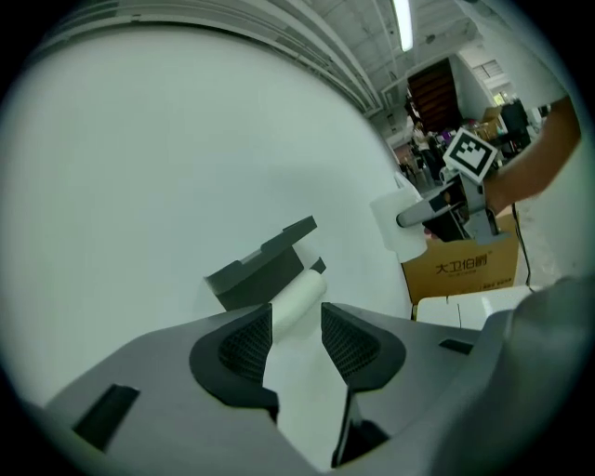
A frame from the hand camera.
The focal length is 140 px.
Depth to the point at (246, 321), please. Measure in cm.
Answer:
6.7 centimeters
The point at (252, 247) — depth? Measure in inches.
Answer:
9.4 inches
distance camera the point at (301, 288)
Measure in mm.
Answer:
230 millimeters
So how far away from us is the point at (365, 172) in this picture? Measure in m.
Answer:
0.784 meters
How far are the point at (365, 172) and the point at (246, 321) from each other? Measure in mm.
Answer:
960 millimeters
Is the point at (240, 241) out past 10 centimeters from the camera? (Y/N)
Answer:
Y
